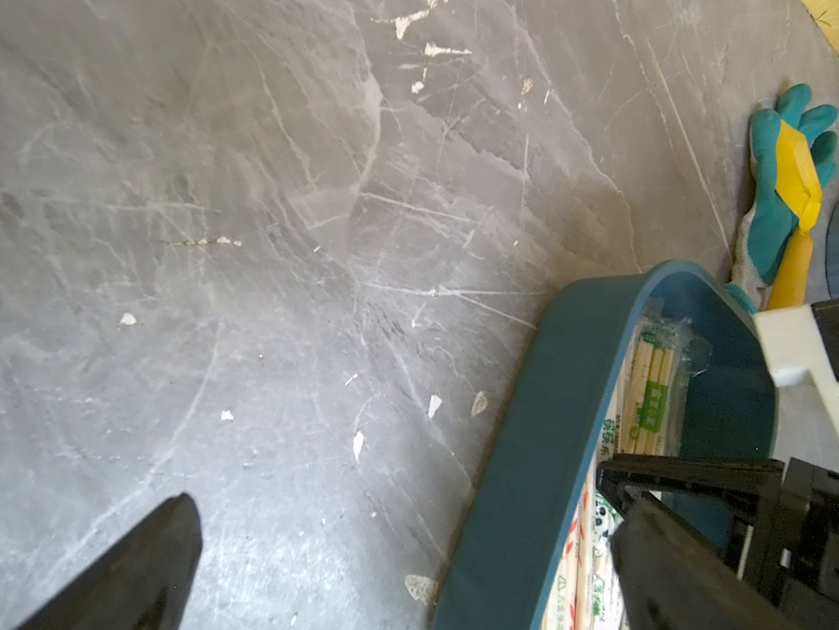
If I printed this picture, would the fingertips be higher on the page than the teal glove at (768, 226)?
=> No
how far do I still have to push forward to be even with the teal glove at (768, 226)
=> About 0.28 metres
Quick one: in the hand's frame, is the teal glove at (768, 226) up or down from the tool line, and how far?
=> 0.04 metres down
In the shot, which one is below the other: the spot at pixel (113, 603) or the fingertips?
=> The spot at pixel (113, 603)
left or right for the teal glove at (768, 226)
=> Right
